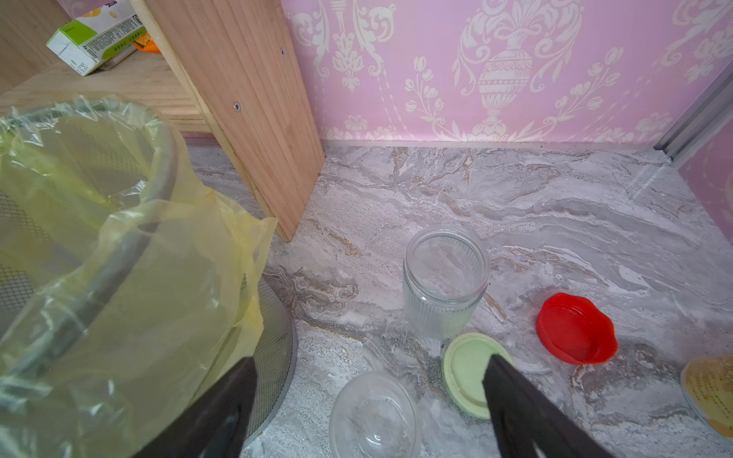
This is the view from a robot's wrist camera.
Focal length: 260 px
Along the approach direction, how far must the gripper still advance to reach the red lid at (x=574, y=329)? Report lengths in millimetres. about 163 millimetres
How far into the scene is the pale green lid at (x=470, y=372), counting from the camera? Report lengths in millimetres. about 293 millimetres
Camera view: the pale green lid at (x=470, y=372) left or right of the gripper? right
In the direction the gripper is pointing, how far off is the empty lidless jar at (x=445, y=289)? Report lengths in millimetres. about 114 millimetres
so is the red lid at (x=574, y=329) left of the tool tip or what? nope
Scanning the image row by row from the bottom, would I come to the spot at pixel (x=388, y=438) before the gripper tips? yep
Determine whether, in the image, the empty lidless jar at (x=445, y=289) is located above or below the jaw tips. above
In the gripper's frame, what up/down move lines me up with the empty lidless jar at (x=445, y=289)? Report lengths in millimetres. down 58 millimetres
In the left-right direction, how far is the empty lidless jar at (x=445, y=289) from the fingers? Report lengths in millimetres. right 67 millimetres
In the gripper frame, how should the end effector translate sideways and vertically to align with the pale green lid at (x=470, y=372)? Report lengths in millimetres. right 116 millimetres / down 184 millimetres
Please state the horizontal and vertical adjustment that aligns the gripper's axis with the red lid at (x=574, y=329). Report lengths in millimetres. right 248 millimetres / down 155 millimetres
